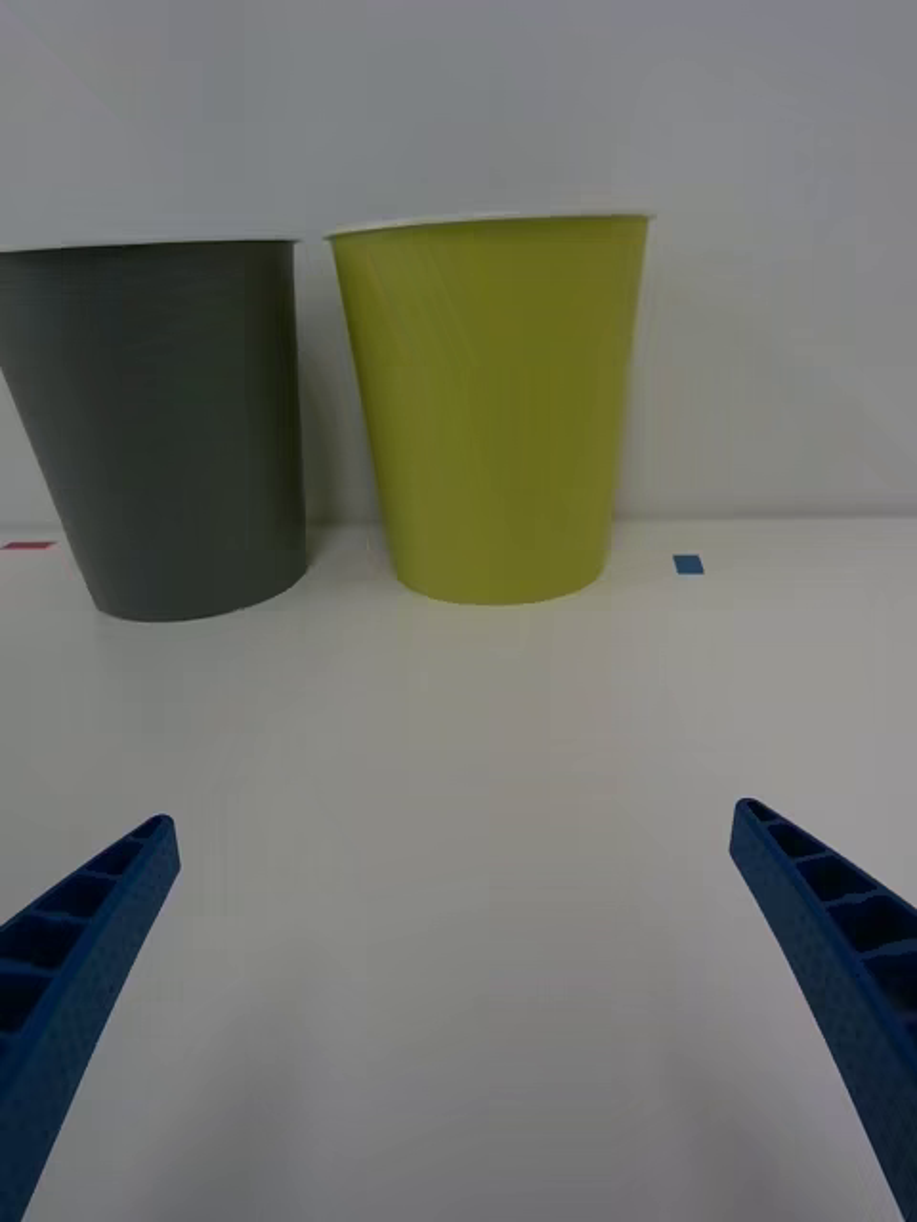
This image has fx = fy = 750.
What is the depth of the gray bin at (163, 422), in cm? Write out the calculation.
Real size ≈ 22.7 cm
Opposite edges: (143, 244), (160, 620)
Size in pixels = √((160 - 143)² + (620 - 244)²) = 376 px
Distance = focal length · real size / size in pixels = 750 · 22.7 / 376 = 45.3 cm
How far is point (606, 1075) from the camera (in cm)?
20.8
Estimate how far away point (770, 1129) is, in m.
0.193
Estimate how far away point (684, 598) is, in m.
0.495
